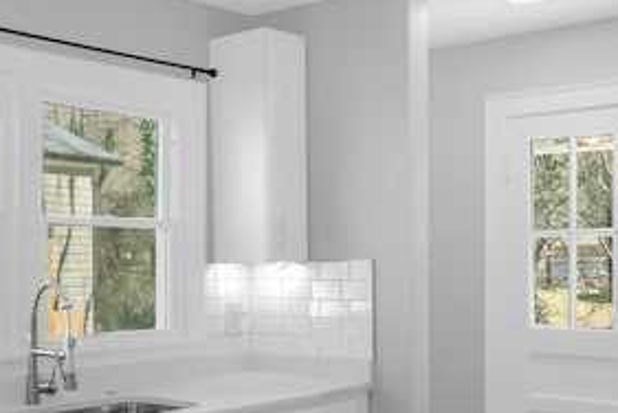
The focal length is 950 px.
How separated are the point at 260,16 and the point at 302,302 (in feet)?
4.02

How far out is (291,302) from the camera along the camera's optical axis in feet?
13.0

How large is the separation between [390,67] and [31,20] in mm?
1317

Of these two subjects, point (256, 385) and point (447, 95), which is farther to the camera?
point (447, 95)

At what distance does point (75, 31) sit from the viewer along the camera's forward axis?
3483 mm

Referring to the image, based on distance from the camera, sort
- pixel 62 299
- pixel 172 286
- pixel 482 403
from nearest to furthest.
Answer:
pixel 62 299, pixel 172 286, pixel 482 403

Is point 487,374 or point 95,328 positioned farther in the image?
point 487,374

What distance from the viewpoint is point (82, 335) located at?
11.4ft

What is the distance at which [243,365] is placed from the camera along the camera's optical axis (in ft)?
13.2

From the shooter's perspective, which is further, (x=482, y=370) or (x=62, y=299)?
(x=482, y=370)

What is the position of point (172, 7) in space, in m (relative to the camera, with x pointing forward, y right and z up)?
(3.84, -0.54, 0.78)

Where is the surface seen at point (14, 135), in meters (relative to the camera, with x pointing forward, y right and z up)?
(3.24, -0.99, 0.24)

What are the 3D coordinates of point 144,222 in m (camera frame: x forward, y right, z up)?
(3.71, -0.64, -0.07)

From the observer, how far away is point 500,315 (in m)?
4.47

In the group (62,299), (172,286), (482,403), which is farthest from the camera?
(482,403)

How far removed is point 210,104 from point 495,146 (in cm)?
141

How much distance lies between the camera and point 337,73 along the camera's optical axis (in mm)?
3847

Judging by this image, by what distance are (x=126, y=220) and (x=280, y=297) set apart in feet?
2.46

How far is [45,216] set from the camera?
11.0 ft

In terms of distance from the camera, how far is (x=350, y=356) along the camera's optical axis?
12.3 feet

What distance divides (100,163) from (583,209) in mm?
2131

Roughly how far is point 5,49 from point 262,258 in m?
1.21

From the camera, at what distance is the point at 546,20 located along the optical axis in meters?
4.26
